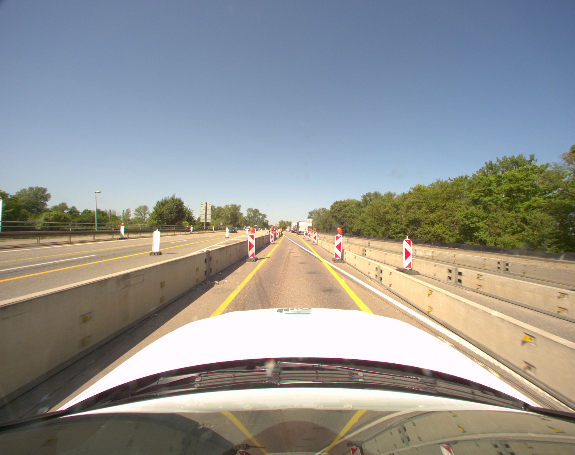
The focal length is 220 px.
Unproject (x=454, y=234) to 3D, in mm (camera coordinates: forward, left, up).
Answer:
(24396, -18474, -946)

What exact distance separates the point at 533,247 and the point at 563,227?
227 centimetres

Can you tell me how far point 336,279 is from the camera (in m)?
6.17

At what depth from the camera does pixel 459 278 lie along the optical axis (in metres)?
5.97

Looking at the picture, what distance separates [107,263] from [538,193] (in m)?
32.6

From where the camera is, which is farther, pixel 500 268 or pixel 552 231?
pixel 552 231

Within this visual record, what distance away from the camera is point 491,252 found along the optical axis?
635 inches

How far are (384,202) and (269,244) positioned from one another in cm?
2441

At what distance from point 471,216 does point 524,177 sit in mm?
4987

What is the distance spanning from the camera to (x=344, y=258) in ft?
30.9

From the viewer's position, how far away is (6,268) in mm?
6935

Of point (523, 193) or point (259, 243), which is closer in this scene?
point (259, 243)

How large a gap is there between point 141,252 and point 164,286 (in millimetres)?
10041

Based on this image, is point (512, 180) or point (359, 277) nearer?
point (359, 277)

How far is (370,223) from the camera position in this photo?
4803 centimetres

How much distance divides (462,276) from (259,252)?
10.0 meters

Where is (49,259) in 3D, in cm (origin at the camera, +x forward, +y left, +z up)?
(883, 995, -135)

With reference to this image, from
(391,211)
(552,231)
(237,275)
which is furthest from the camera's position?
(391,211)

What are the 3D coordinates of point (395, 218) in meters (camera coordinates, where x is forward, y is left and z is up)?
(34.42, -16.58, 1.14)

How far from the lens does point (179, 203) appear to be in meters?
40.6

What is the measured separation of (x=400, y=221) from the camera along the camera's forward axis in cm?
3427

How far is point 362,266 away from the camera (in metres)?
7.25

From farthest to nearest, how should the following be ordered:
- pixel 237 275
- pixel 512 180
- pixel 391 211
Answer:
pixel 391 211
pixel 512 180
pixel 237 275
